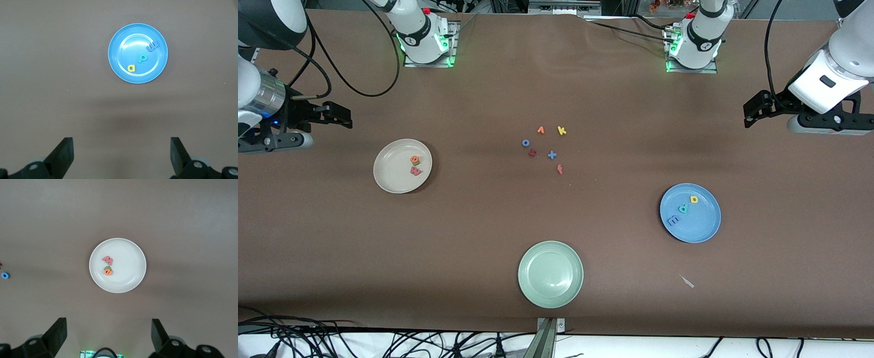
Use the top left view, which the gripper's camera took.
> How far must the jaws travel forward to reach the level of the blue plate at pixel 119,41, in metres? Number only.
0.401
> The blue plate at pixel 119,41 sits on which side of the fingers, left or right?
left
